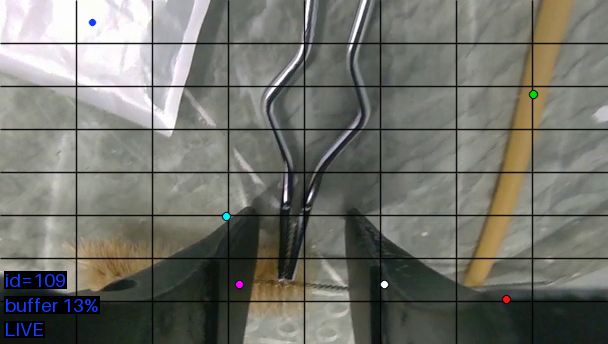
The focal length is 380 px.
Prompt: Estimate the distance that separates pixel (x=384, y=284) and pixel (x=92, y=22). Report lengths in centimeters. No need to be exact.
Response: roughly 11cm

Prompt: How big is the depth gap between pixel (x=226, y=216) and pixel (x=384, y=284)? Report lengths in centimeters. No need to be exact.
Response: By about 8cm.

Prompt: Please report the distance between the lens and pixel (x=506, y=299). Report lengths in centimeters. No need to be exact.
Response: It's roughly 3cm from the lens.

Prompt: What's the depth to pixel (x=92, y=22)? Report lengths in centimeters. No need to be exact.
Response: Maybe 11cm.

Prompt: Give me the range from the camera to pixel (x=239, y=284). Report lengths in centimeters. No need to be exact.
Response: Estimated at 11cm.

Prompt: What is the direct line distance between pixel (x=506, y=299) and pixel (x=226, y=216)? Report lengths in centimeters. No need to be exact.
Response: Close to 13cm.

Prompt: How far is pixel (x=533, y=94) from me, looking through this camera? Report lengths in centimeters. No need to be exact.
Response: Close to 12cm.

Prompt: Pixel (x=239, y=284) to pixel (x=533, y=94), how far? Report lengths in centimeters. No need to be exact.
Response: Estimated: 11cm.

